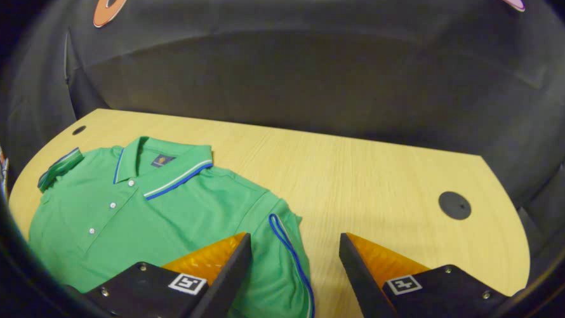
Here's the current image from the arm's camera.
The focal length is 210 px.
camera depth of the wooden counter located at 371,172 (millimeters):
238
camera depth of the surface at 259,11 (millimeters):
218
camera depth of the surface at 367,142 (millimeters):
301
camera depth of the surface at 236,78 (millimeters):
306
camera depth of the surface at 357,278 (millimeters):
95
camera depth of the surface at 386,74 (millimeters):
237
